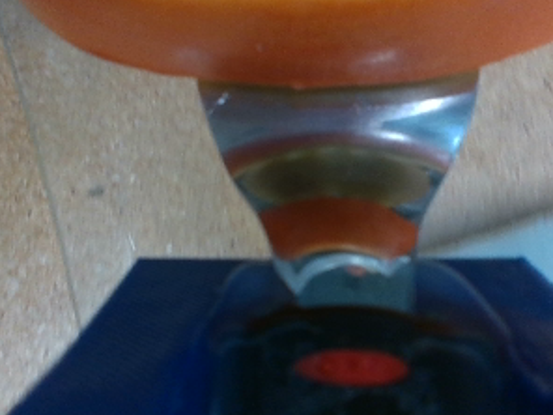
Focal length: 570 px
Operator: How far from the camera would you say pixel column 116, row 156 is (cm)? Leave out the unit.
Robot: 24.8
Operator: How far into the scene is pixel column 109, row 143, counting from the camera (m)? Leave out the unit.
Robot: 0.249
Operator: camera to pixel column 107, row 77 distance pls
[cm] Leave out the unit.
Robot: 25.4
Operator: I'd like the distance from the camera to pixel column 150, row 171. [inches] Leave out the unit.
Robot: 9.7
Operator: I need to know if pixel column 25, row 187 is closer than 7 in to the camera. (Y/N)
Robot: N.
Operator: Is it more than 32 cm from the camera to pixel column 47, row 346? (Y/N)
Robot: N.
